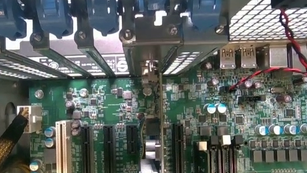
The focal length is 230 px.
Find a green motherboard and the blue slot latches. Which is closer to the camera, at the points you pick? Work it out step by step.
Green motherboard: pixel (237, 149), depth ~ 20.6 cm
Blue slot latches: pixel (104, 11), depth ~ 8.9 cm
Compare the depths: 8.9 < 20.6
Closer: blue slot latches
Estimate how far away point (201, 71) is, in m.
0.211
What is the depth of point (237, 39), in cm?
17.2
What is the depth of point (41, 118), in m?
0.208
